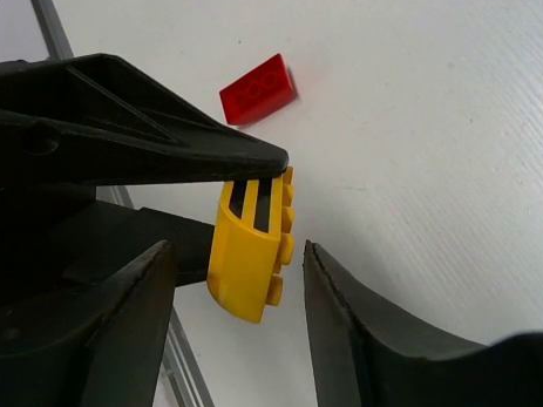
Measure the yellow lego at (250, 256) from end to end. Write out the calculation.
Real size ≈ 4.4 cm
Opposite edges: (241, 318), (263, 180)
Apparent size = sqrt((263 - 241)^2 + (318 - 180)^2) = 140 px
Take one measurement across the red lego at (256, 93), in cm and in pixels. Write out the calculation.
Real size ≈ 3.6 cm
Opposite edges: (245, 75), (269, 113)
Apparent size = sqrt((269 - 245)^2 + (113 - 75)^2) = 45 px
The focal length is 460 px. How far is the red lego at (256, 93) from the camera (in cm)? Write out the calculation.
Distance = focal length * real size / apparent size = 460 * 3.6 / 45 = 36.8 cm
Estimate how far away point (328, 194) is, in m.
0.35
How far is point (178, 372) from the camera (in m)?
0.42
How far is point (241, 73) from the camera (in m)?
0.41
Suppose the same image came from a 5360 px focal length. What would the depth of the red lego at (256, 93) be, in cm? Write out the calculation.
Distance = focal length * real size / apparent size = 5360 * 3.6 / 45 = 428.8 cm
